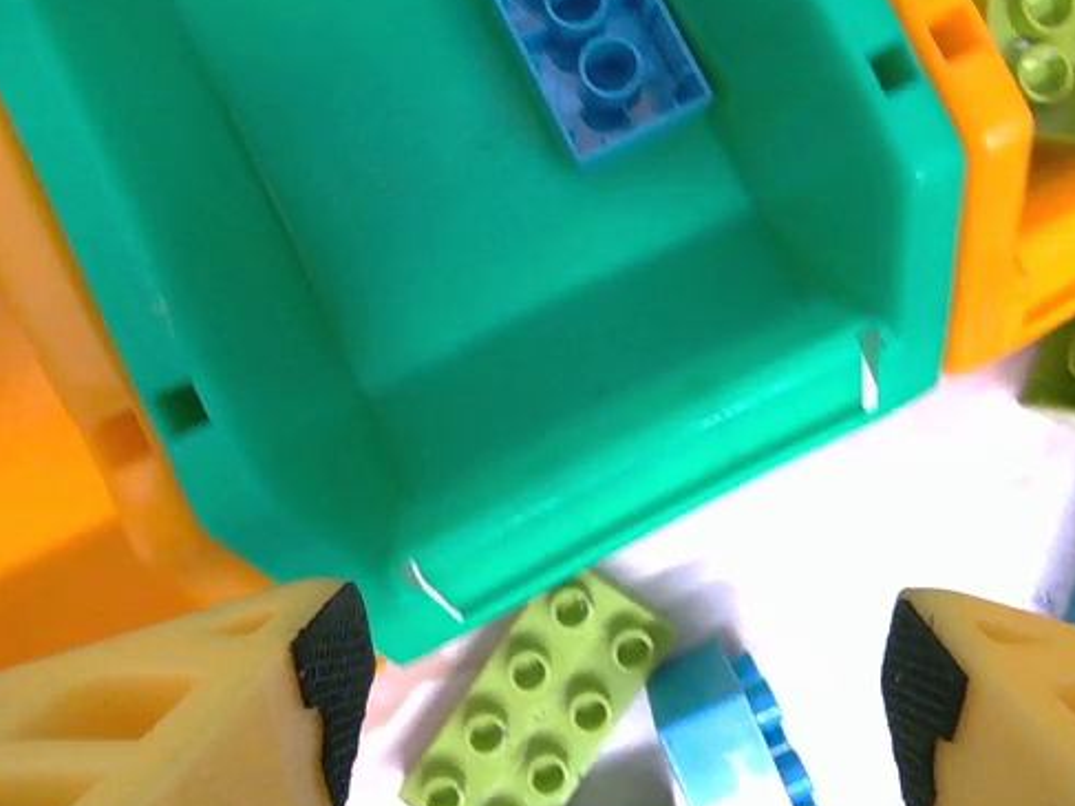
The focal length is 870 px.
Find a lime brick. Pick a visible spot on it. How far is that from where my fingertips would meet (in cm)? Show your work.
Where the fingertips would meet: pixel (626, 627), depth ~ 9.4 cm
Lime brick: pixel (535, 701), depth ~ 18.8 cm
Ahead = object depth - fingertip depth = 18.8 - 9.4 = 9.4 cm
Right of the fingertips ~ -1.9 cm
Down from the fingertips ~ 5.1 cm
Total distance = sqrt(ahead**2 + right**2 + down**2) = sqrt(9.4**2 + (-1.9)**2 + 5.1**2) = 10.9 cm
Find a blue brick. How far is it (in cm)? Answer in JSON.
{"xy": [733, 776], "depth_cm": 17.1}
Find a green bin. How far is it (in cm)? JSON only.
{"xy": [811, 325], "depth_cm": 16.5}
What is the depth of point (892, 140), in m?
0.13
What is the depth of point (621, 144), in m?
0.18
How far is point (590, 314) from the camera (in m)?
0.20
